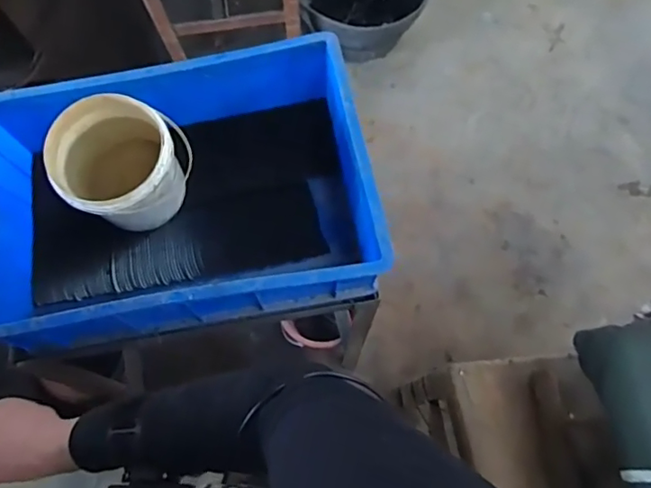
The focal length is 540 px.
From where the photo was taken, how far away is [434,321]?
1430 millimetres

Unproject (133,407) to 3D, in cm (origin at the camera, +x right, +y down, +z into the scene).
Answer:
(-15.4, 13.1, 42.4)

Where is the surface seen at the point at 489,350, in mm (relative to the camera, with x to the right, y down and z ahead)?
(397, 259, 1328)

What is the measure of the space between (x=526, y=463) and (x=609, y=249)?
79.4 centimetres

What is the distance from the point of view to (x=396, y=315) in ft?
4.86

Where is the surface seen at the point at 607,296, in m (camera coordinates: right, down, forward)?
(0.730, 0.137, 1.432)

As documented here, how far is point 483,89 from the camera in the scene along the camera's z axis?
1.56 m

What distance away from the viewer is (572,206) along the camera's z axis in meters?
1.49

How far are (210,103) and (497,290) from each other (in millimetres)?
940

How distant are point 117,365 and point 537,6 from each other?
5.242 ft

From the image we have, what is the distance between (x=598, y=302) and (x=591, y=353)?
0.81 meters

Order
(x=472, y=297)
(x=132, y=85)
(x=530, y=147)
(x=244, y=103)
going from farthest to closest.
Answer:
(x=530, y=147) > (x=472, y=297) > (x=244, y=103) > (x=132, y=85)

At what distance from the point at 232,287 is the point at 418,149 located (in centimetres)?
104.4

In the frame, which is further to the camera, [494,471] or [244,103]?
[494,471]

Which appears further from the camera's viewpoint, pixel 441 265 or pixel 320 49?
pixel 441 265

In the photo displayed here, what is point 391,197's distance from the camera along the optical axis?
1541 mm

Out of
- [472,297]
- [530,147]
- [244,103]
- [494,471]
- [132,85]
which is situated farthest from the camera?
[530,147]

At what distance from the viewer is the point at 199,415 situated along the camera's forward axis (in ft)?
1.31

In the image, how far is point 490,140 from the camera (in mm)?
1563

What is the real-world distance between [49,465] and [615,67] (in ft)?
5.82

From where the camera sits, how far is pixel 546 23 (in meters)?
1.69

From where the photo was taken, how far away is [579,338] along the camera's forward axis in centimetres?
73.8

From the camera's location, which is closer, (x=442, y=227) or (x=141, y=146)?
(x=141, y=146)
